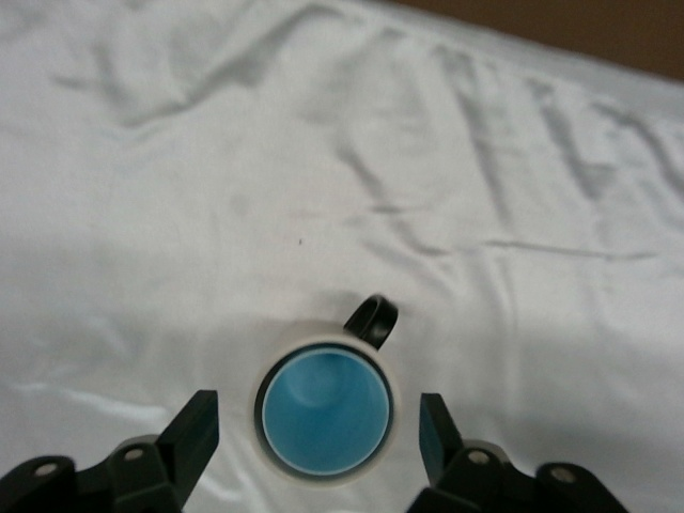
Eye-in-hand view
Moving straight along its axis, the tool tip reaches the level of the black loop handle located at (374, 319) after eleven centimetres.
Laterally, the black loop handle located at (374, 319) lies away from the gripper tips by three centimetres right.
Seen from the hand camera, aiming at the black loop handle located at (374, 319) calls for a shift up.
